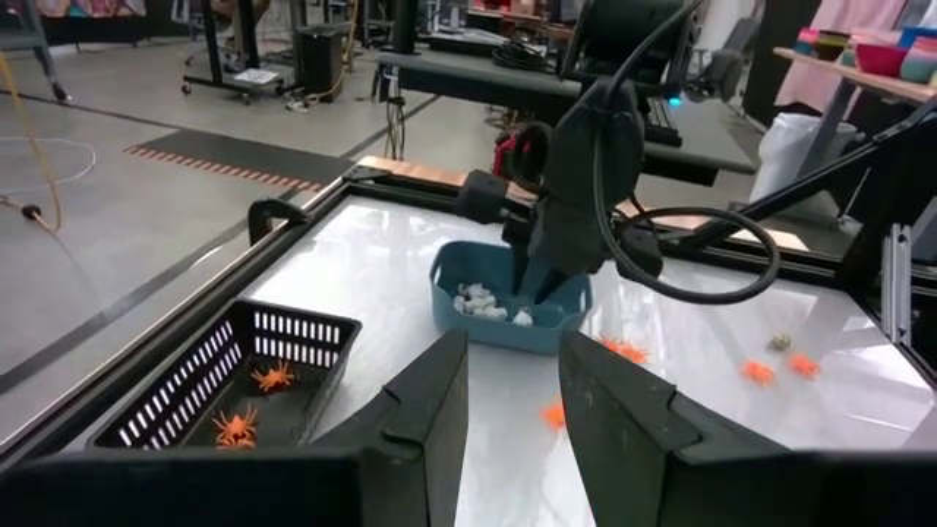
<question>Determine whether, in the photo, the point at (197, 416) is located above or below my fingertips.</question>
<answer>Below</answer>
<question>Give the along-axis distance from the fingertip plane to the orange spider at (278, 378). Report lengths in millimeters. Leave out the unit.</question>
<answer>232</answer>
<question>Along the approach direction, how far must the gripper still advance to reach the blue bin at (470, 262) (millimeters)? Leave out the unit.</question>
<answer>389</answer>
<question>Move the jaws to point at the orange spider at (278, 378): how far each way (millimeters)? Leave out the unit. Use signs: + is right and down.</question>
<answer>-168, 159</answer>
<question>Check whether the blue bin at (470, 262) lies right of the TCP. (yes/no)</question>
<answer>No</answer>
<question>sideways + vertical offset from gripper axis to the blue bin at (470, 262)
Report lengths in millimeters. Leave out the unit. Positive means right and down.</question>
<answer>-14, 115</answer>
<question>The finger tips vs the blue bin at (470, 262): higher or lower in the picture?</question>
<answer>Lower</answer>
